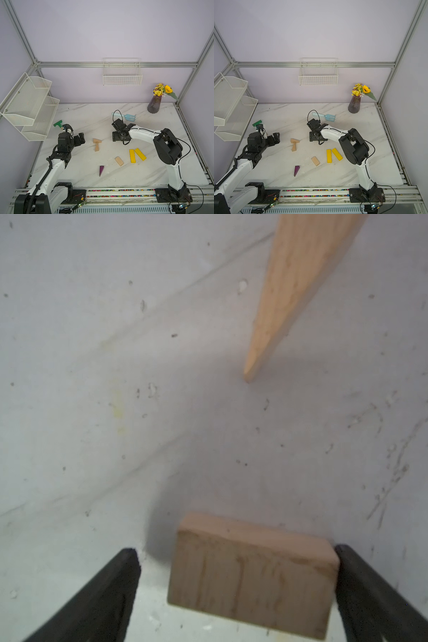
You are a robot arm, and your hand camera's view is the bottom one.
What's the spatial distance between the surface at [293, 412] and the tan block located at [250, 580], in cm?
6.4 centimetres
i need the depth for the surface at [293, 412]
Give it in cm.
9.8 centimetres
camera distance: the surface at [34, 559] less than the tan block located at [250, 580]?
no
depth of the surface at [347, 377]
Give it in cm.
9.3 centimetres
Range to the tan wedge located at [293, 281], in cm?
8.6 centimetres
How far into the scene is the surface at [273, 617], counting from the camera, in cm?
9.1 centimetres
What's the depth of the surface at [148, 399] in this frame, in cm?
10.8 centimetres
